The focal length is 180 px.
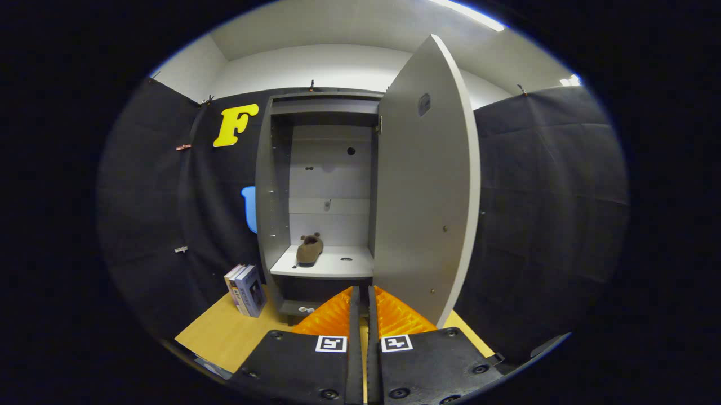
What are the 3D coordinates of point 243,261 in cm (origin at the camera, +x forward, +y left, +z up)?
(85.1, 69.2, -33.7)

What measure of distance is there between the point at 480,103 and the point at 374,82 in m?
0.904

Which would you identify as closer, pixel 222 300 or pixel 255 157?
pixel 222 300

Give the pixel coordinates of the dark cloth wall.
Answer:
(541, 214)

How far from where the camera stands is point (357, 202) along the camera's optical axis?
31.80 inches

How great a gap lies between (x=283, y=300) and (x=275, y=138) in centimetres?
68.0

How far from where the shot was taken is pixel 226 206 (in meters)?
0.826

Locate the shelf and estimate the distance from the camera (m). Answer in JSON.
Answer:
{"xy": [338, 264], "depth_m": 0.616}

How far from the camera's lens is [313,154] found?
2.472 feet

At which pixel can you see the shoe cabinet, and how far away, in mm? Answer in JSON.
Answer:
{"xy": [276, 185], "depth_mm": 598}

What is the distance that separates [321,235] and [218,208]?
25.35 inches

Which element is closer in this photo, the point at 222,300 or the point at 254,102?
the point at 222,300

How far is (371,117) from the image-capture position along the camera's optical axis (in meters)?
0.537

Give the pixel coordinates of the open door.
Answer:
[425,185]

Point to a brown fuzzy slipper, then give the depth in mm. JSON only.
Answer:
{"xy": [309, 249], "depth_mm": 593}

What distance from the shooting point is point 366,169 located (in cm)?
80.1

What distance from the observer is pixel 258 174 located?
1.518 ft

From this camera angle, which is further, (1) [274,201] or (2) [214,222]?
(2) [214,222]

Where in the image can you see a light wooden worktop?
[225,332]

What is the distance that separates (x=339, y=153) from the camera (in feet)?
2.535

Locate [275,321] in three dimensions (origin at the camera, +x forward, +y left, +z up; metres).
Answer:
(0.584, 0.381, -0.550)

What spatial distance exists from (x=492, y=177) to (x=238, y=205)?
147.0 centimetres

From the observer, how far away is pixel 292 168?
0.743m
